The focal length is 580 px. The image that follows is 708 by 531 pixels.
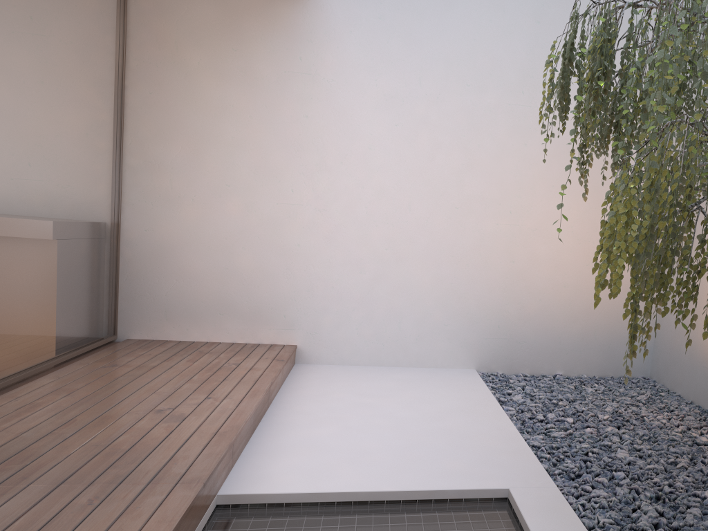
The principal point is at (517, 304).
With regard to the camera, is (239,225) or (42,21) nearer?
(42,21)

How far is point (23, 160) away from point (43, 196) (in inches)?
9.3

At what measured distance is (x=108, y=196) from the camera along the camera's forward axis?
142 inches

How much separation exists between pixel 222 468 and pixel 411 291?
2.25 meters

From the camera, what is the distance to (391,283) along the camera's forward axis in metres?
4.25

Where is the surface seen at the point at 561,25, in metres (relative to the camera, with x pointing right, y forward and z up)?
(0.29, 4.29, 2.06)

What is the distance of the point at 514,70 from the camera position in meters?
4.26

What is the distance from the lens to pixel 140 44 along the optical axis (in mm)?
3686

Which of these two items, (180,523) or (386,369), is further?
(386,369)

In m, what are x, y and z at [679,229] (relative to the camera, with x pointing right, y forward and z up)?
(0.44, 1.58, 0.20)

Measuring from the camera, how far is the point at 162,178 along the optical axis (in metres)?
3.81

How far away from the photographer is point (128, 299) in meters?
3.86

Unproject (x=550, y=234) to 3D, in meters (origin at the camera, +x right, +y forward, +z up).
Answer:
(0.24, 4.48, 0.55)

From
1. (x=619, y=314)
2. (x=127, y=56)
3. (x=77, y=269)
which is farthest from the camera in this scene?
(x=619, y=314)

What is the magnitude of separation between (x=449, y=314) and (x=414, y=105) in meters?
1.53

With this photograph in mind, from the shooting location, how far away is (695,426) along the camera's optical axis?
11.8 ft

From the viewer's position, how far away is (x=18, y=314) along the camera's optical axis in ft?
9.12

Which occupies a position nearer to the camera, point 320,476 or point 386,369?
point 320,476

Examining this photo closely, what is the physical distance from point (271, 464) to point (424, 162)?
247 cm

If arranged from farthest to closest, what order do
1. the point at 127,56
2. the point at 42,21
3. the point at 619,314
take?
the point at 619,314
the point at 127,56
the point at 42,21

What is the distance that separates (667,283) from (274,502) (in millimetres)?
1628

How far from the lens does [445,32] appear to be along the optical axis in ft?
13.5

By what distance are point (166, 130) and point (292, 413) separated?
215 centimetres
